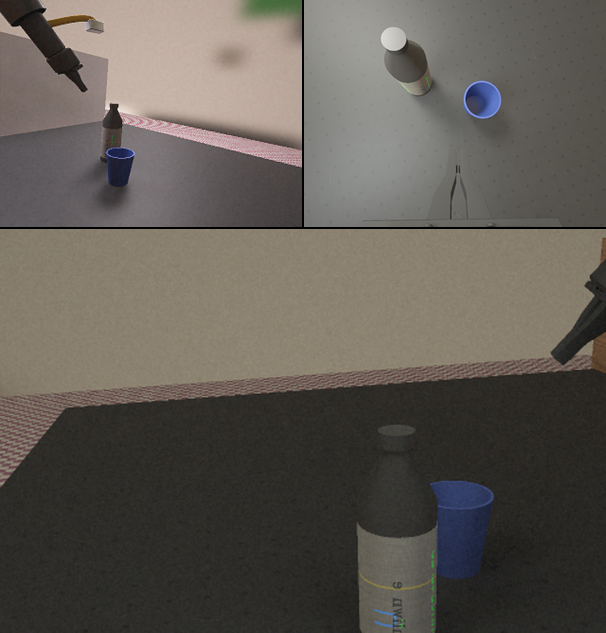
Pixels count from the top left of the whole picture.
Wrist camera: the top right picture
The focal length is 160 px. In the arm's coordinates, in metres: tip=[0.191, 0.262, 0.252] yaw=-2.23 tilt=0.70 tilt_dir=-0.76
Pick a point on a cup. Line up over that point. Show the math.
Cup: pixel (482, 99)
Going straight down, the gripper lands at: (448, 136)
Gap right in the picture ≈ 0.085 m
Gap up in the picture ≈ 0.090 m
Picture right, in the arm's axes = (cos(yaw), sin(yaw)) = (cos(-2.23), sin(-2.23)) = (-0.612, -0.790)
Picture up, in the arm's axes = (-sin(yaw), cos(yaw)) = (0.790, -0.612)
Move = gap right × picture right + gap up × picture up = 0.085 × (-0.612, -0.790) + 0.090 × (0.790, -0.612) = (0.019, -0.122) m
Goal = tip + move = (0.191, 0.262) + (0.019, -0.122) = (0.210, 0.140) m
Distance to move = √(0.019² + (-0.122)²) = 0.123 m
Lined up already (within 0.02 m)? 0.123 ≥ 0.02, so no
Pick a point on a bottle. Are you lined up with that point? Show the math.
Bottle: pixel (406, 62)
Going straight down, the gripper lands at: (448, 136)
Gap right in the picture ≈ -0.064 m
Gap up in the picture ≈ 0.116 m
Picture right, in the arm's axes = (cos(yaw), sin(yaw)) = (cos(-2.23), sin(-2.23)) = (-0.612, -0.790)
Picture up, in the arm's axes = (-sin(yaw), cos(yaw)) = (0.790, -0.612)
Move = gap right × picture right + gap up × picture up = -0.064 × (-0.612, -0.790) + 0.116 × (0.790, -0.612) = (0.131, -0.020) m
Goal = tip + move = (0.191, 0.262) + (0.131, -0.020) = (0.322, 0.242) m
Distance to move = √(0.131² + (-0.020)²) = 0.133 m
Lined up (within 0.02 m)? 0.133 ≥ 0.02, so no
